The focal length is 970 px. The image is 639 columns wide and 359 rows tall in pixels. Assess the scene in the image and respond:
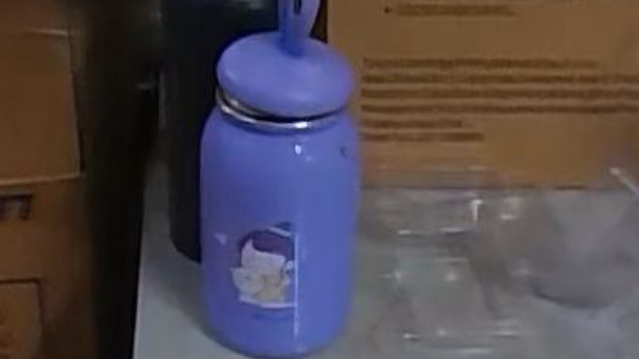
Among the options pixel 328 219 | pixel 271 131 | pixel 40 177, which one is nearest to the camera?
pixel 271 131

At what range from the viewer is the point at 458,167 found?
62.8cm

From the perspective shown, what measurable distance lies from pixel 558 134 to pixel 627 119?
43 millimetres

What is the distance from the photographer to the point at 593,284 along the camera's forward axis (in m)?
0.541

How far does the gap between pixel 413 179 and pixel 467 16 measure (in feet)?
0.368

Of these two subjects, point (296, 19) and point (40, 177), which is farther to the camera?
point (40, 177)

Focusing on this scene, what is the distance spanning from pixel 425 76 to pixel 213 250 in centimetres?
20.0

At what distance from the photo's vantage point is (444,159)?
626 millimetres

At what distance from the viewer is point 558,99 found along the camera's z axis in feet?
2.005

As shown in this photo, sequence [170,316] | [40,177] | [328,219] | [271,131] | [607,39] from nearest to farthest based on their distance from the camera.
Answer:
1. [271,131]
2. [328,219]
3. [170,316]
4. [607,39]
5. [40,177]

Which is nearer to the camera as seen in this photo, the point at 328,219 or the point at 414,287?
the point at 328,219

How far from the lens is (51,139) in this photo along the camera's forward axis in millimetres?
641

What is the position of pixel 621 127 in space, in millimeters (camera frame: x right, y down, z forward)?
(191, -33, 616)

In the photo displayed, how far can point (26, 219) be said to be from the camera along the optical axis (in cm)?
67.2

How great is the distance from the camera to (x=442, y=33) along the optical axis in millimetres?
588

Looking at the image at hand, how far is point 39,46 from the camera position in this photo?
1.961 feet

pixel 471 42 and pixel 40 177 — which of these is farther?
pixel 40 177

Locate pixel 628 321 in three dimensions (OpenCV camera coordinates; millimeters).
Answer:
(161, 74, 513)

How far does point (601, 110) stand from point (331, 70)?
25.2 centimetres

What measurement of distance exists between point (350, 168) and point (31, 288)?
344 millimetres

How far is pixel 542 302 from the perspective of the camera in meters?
0.549

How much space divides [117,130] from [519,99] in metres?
0.336

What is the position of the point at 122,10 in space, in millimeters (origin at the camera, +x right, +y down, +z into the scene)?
(-138, -119, 670)
